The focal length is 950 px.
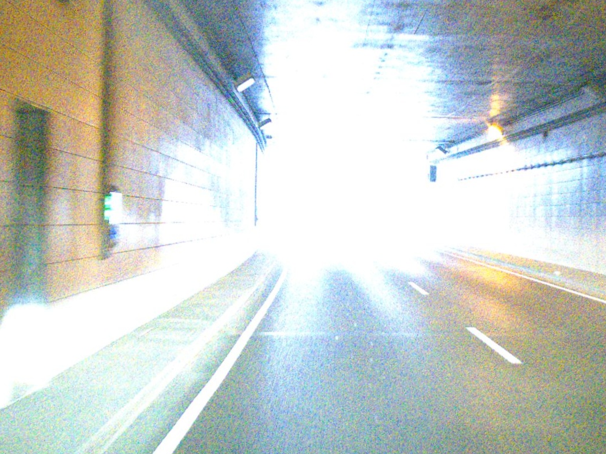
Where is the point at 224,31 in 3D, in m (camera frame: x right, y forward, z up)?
(-1.42, 17.44, 3.41)

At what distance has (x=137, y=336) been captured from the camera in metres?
10.8

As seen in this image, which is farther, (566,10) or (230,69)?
(230,69)

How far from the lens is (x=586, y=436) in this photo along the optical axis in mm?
6846

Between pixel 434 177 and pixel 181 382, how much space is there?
1647 inches

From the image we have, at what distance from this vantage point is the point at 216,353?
10.7 metres

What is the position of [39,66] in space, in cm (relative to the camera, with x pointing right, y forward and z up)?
(-204, 747, 119)

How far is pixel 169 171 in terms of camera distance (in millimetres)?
13662

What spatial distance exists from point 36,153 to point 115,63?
2.93 metres

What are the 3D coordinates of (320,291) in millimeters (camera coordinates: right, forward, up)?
(349, 19410, -1254)

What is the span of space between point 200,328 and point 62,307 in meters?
3.45

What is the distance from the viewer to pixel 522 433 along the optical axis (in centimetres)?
675

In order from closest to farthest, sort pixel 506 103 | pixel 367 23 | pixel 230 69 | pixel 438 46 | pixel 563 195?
pixel 367 23 → pixel 438 46 → pixel 230 69 → pixel 563 195 → pixel 506 103

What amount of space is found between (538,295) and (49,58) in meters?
12.6

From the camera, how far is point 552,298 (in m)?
17.5

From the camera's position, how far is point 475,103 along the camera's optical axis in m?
28.1

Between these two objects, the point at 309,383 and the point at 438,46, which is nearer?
the point at 309,383

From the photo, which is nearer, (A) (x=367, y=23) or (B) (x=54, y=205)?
(B) (x=54, y=205)

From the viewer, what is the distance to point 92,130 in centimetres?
925

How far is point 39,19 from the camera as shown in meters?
7.42

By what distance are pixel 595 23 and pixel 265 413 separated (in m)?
10.9

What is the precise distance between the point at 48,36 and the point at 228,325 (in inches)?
256

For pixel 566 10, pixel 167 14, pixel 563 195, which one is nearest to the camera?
pixel 167 14
